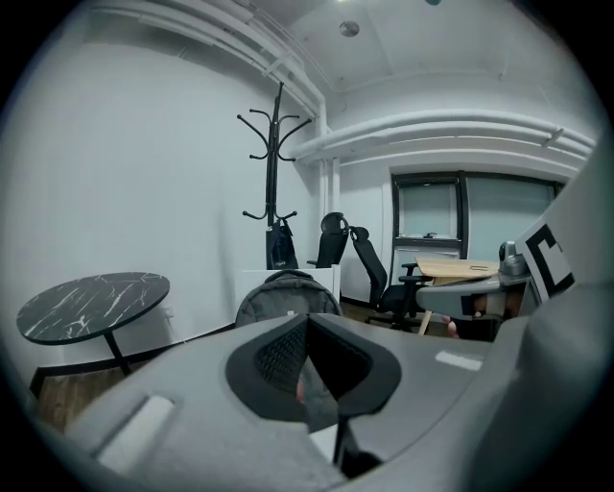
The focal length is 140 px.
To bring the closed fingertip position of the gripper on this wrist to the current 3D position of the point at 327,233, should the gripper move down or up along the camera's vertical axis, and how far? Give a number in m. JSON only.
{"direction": "up", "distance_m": 0.123}

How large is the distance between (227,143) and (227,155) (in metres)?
0.120

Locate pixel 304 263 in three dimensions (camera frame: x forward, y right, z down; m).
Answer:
(2.163, -0.045, 0.302)

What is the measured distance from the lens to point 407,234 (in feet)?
5.886

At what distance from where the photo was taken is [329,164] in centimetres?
184.8

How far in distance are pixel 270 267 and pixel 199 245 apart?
2.500ft

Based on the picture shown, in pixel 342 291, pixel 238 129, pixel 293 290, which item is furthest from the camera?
pixel 342 291

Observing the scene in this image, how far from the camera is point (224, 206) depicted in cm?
115.9

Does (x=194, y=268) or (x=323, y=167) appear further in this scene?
(x=323, y=167)

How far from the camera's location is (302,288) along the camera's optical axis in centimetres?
42.4

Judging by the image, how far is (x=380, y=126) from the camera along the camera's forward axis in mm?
1078

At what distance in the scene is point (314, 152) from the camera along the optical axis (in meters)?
1.703

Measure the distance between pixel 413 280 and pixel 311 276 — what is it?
87.1cm

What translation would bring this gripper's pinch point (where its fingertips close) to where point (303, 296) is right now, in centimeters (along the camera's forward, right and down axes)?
(31.3, -2.0, 10.6)

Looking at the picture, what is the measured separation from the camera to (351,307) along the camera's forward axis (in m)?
1.832

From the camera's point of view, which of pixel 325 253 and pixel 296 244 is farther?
pixel 296 244

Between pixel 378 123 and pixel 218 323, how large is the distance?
242.6 cm

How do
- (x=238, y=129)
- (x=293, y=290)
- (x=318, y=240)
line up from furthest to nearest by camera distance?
(x=318, y=240)
(x=238, y=129)
(x=293, y=290)

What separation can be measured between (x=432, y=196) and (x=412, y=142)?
2.474 feet

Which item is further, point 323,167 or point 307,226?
point 307,226

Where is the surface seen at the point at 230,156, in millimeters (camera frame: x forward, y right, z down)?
(1142, -718, -819)

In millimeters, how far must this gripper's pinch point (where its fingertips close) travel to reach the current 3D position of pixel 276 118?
907

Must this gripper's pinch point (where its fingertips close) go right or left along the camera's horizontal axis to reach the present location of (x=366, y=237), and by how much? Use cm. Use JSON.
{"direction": "right", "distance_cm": 64.5}

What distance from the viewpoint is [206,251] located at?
1061 mm

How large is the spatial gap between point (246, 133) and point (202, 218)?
3.239 feet

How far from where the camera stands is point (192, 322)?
3.094ft

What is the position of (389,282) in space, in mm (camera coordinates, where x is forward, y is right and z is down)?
(1890, 1171, 565)
